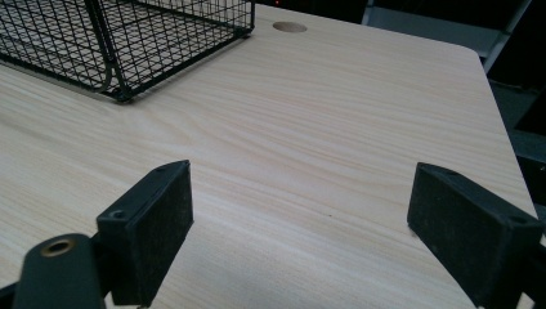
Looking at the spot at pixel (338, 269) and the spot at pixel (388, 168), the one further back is the spot at pixel (388, 168).
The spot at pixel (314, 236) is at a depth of 5.7 inches.
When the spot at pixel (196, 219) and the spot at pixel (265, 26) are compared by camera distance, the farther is the spot at pixel (265, 26).
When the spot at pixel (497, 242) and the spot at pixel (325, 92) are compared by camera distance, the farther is the spot at pixel (325, 92).
